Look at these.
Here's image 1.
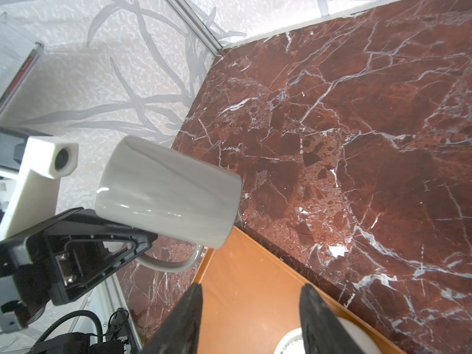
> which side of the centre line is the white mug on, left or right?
left
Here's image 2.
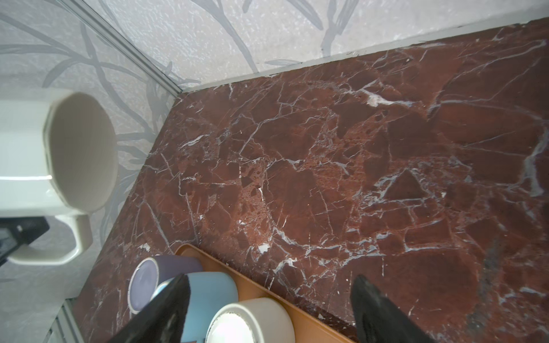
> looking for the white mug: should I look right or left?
left
